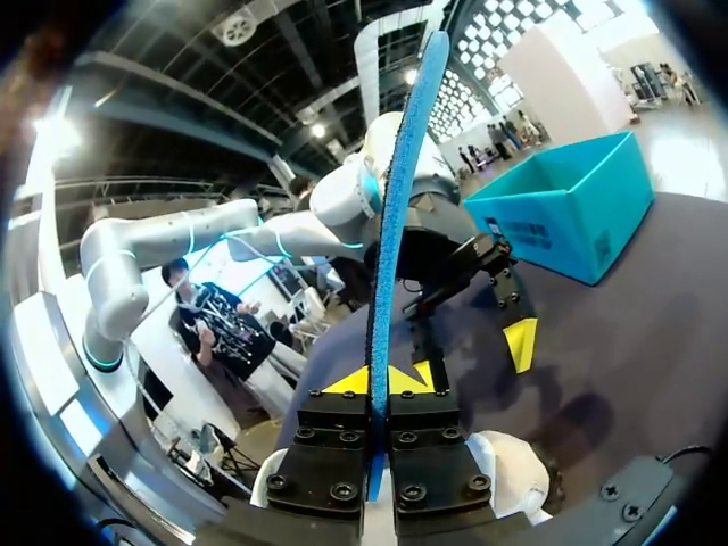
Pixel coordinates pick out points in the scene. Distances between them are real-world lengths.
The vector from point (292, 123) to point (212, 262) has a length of 16.9 feet.
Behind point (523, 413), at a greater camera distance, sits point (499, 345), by 0.4 feet.
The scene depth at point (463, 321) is 1.3 feet.
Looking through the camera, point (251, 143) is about 15.0 feet away.
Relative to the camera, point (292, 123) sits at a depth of 16.3 feet.
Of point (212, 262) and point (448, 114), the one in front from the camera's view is point (212, 262).
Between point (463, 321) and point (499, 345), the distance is 0.4 feet.
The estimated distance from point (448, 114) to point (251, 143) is 18.8 feet.
